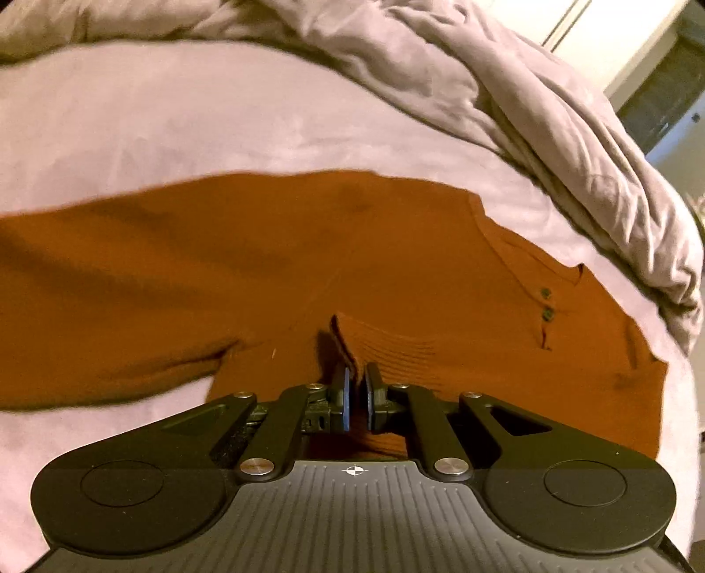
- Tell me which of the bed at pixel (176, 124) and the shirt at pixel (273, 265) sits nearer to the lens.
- the shirt
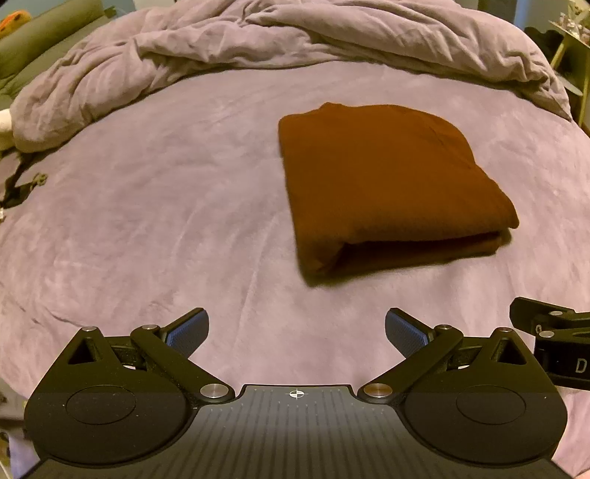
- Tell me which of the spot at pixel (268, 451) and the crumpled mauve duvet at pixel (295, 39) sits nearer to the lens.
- the spot at pixel (268, 451)
